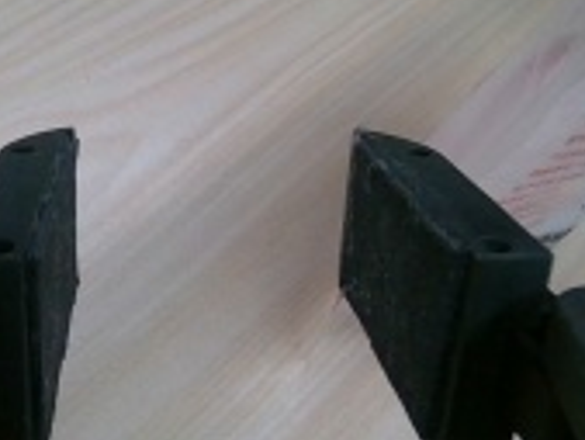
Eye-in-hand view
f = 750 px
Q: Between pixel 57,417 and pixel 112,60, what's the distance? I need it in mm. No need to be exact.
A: 131
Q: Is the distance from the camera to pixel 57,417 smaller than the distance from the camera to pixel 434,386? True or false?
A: False
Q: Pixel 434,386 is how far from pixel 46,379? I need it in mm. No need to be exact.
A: 45
